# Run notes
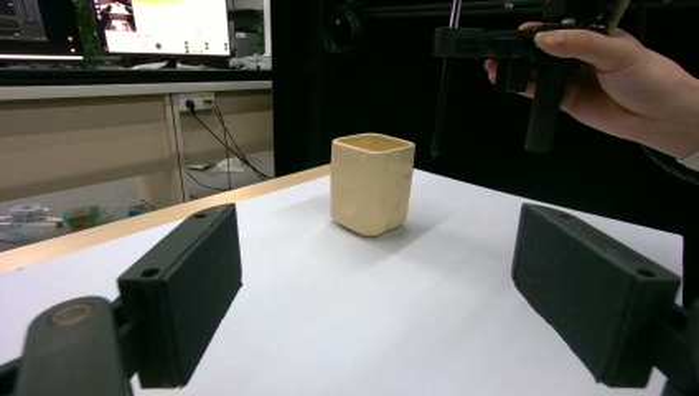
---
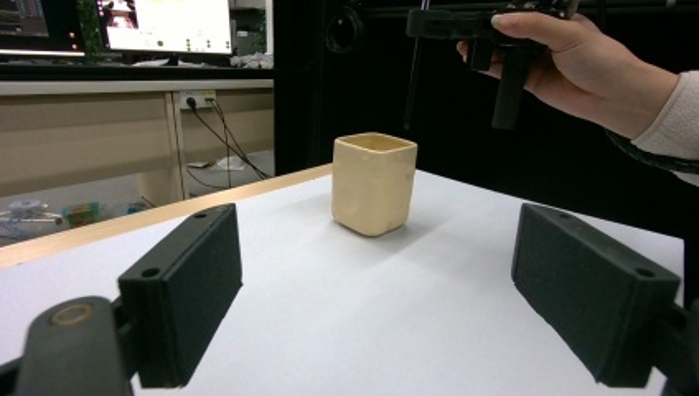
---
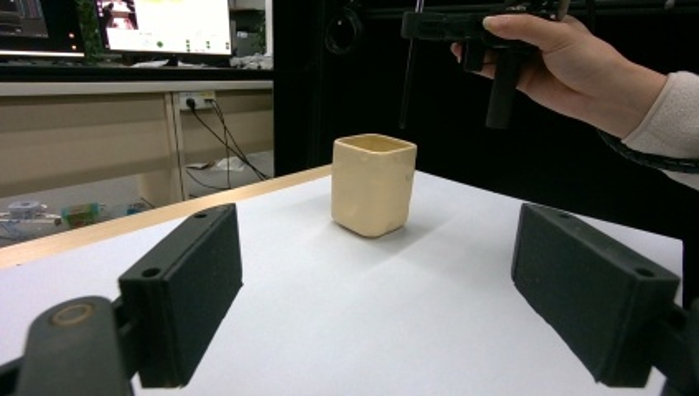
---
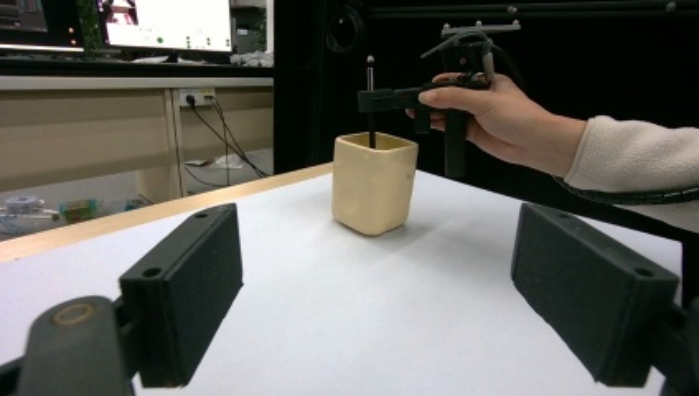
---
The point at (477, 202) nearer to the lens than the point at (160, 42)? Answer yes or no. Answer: Yes
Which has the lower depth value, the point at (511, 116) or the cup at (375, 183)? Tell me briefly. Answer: I'd say the point at (511, 116).
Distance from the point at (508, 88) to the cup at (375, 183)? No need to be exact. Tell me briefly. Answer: About 17cm.
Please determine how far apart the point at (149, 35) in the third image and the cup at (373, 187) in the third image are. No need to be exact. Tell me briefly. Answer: Looks like 177cm.
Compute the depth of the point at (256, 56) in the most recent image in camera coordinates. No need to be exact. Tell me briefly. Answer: Close to 197cm.
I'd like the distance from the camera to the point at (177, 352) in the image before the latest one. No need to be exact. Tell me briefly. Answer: Close to 7cm.
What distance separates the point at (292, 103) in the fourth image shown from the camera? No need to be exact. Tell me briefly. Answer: 151cm or so.
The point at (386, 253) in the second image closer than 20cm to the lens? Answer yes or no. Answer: No
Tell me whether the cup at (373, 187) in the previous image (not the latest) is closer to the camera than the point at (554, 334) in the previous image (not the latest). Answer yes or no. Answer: No
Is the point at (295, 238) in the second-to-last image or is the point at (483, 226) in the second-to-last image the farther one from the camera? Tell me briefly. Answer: The point at (483, 226) in the second-to-last image sits farther back.
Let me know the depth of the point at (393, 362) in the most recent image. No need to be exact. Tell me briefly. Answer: Depth: 26cm.
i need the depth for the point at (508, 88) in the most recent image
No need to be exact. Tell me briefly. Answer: Depth: 37cm.
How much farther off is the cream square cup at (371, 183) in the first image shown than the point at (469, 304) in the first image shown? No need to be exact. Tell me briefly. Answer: About 8cm further away.
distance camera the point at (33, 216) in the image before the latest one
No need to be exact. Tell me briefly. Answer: The camera is 176cm from the point at (33, 216) in the image before the latest one.
